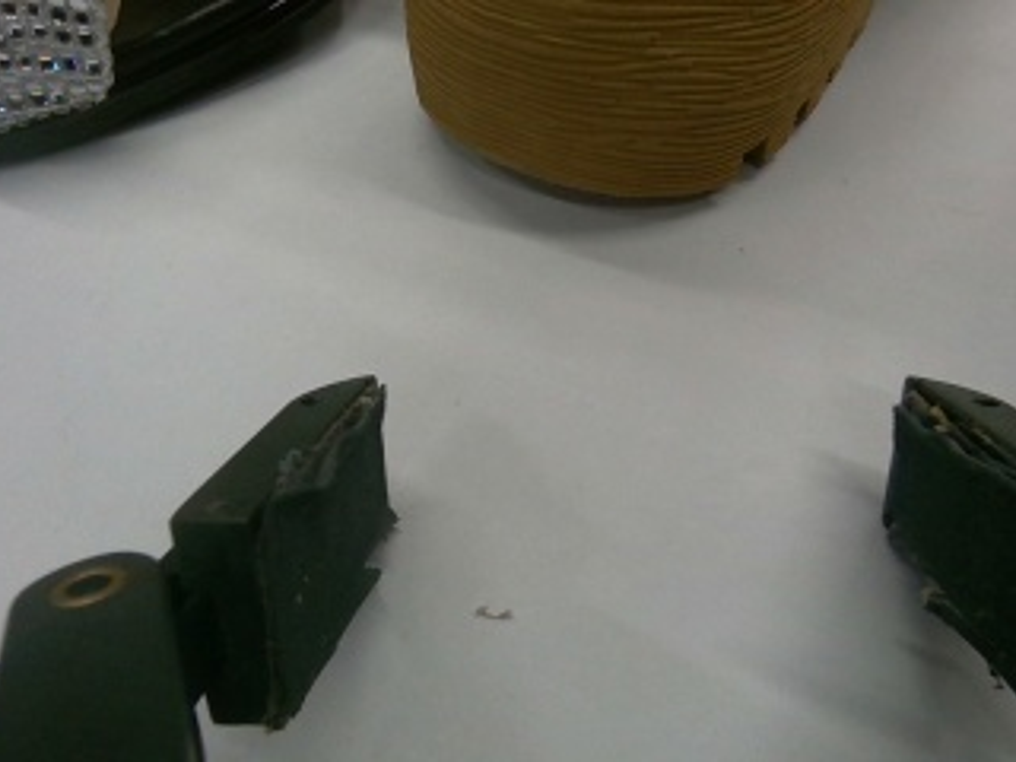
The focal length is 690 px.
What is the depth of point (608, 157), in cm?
12.7
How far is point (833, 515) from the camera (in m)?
0.104
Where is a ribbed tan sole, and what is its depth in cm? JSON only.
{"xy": [617, 96], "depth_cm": 11.8}
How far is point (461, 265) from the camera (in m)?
0.133
